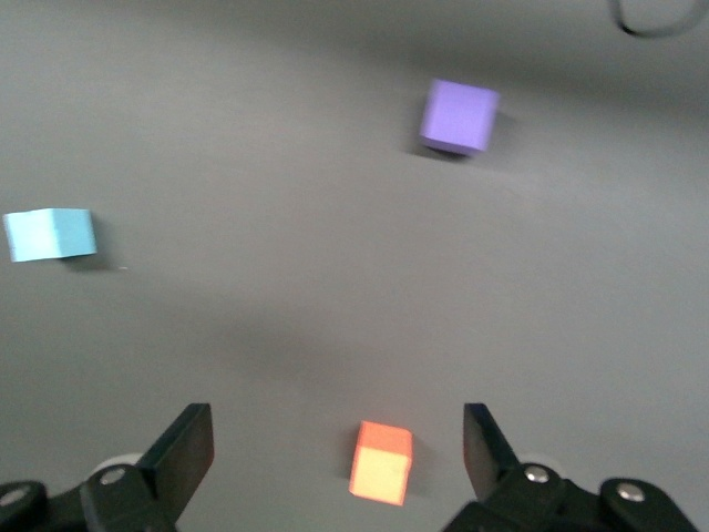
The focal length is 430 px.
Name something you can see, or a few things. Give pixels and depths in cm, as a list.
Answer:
- orange block (382, 461): 49.8 cm
- purple block (459, 114): 44.7 cm
- blue block (50, 233): 50.8 cm

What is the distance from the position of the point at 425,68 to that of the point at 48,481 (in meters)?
0.767

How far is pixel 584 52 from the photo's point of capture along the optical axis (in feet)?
1.577

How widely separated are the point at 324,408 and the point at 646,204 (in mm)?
462

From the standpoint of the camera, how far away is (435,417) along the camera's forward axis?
545 mm

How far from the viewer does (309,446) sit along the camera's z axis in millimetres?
568

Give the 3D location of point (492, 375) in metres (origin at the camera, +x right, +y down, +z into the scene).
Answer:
(0.168, 0.134, 0.532)

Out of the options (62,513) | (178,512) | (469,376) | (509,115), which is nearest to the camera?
(62,513)

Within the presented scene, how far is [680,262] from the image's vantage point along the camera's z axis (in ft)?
1.624

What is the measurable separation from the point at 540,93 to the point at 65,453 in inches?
31.15

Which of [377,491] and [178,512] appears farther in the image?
[377,491]

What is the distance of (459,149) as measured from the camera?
18.53 inches

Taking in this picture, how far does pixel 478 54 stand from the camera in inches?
19.37

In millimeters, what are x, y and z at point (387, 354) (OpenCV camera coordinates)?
(38, 109, 542)

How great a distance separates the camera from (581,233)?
1.650 feet

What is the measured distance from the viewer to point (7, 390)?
60.6cm

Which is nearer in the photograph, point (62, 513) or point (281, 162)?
point (62, 513)

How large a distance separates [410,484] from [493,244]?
1.081ft
